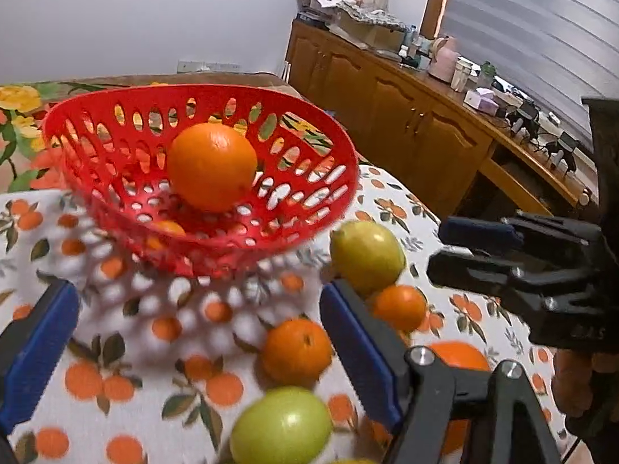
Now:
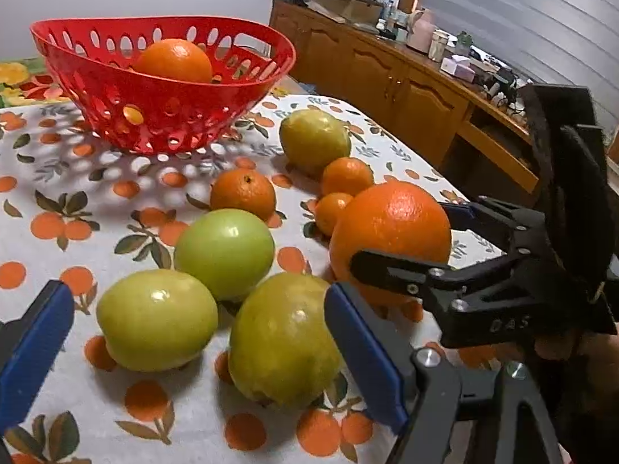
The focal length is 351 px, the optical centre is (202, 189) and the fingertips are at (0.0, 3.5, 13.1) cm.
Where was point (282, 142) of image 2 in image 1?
[333, 254]
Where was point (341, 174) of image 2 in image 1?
[396, 308]
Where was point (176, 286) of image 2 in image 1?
out of view
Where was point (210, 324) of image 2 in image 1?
out of view
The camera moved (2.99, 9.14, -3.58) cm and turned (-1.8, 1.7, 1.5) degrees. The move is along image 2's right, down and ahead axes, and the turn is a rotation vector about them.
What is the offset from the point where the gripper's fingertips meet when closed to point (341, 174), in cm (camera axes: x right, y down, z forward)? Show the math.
Match in image 1: (396, 308)
Lens distortion: too large to triangulate
Depth by eye ≈ 26.7 cm
Right of the camera ≈ 11.2 cm
Down from the camera ≈ -1.2 cm
Offset = (right, down, depth) - fingertips = (11.2, -1.2, 26.7) - (0.0, 3.5, 13.1) = (11.2, -4.7, 13.6) cm
Between the fingers? no
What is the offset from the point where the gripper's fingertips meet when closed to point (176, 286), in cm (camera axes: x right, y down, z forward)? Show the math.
Match in image 1: out of view, so can't triangulate
Depth by eye ≈ 15.2 cm
Right of the camera = (x - centre x) × depth / focal length = (176 - 202) × 15.2 / 351 = -1.1 cm
Down from the camera = (y - centre y) × depth / focal length = (286 - 189) × 15.2 / 351 = 4.2 cm
Offset = (right, down, depth) - fingertips = (-1.1, 4.2, 15.2) - (0.0, 3.5, 13.1) = (-1.1, 0.7, 2.1) cm
Between the fingers? no
